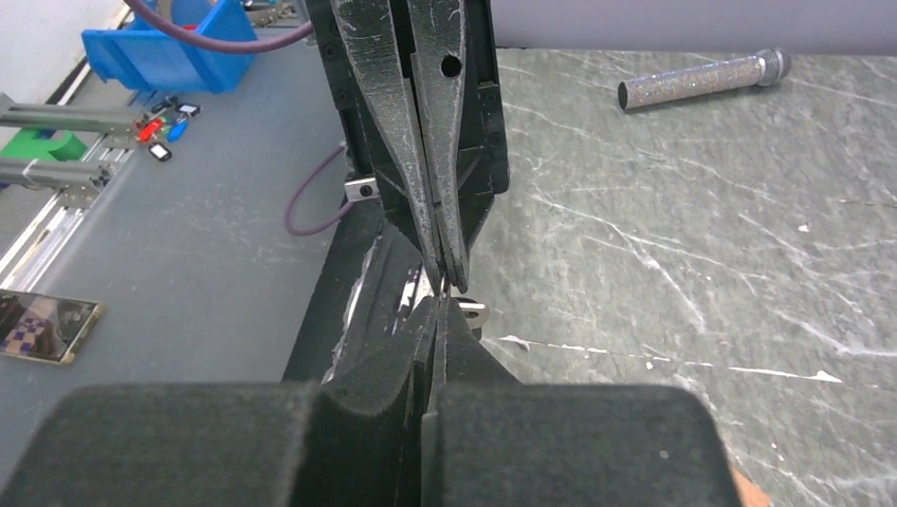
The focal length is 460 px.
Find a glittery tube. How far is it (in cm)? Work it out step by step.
Location: (761, 69)
Endpoints: (619, 99), (790, 62)
Size in pixels = √((790 - 619)² + (99 - 62)²) = 175 px
Real size ≈ 23.1 cm
Distance = focal length × real size / size in pixels = 460 × 23.1 / 175 = 60.7 cm
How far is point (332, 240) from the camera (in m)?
0.579
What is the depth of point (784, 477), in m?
0.399
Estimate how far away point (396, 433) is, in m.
0.050
